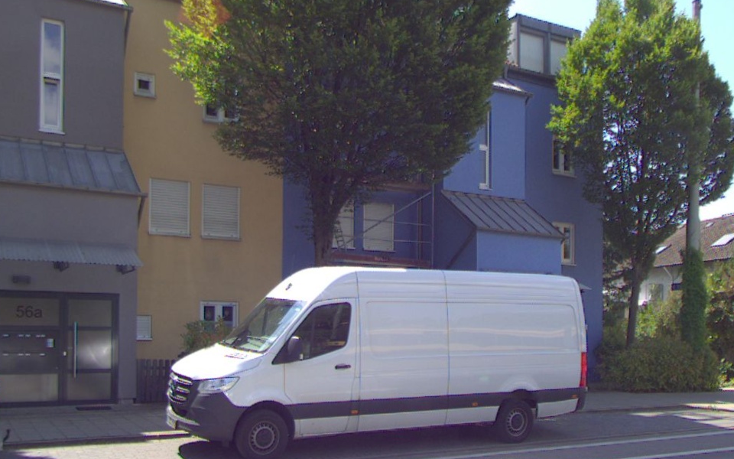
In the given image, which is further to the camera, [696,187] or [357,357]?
[696,187]

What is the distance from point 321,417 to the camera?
33.5ft

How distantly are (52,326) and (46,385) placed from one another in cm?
136

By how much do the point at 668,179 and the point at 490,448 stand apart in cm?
1300

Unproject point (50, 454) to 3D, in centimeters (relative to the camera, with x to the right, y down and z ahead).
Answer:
(-415, 281, 954)

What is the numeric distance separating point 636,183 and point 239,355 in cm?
1540

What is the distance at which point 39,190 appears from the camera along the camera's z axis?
550 inches

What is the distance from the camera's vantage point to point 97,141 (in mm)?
16032

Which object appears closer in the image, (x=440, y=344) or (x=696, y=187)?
(x=440, y=344)

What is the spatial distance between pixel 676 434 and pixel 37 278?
1151 cm

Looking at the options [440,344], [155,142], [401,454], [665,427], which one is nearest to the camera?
[401,454]

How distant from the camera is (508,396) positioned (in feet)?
39.3

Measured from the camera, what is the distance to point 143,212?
57.3 ft

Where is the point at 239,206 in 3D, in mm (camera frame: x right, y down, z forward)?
(-3146, -526, 18631)

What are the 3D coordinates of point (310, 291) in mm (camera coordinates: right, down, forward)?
(-794, 830, 10385)

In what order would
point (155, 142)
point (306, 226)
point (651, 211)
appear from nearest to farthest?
point (155, 142), point (306, 226), point (651, 211)

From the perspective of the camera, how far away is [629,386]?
772 inches

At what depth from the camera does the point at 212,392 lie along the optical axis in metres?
9.50

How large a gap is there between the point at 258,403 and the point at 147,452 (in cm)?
162

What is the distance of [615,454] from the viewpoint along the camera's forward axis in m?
9.58

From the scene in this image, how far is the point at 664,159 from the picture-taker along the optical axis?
21.2 m

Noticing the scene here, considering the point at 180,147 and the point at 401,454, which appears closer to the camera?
the point at 401,454

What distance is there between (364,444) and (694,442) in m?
4.74
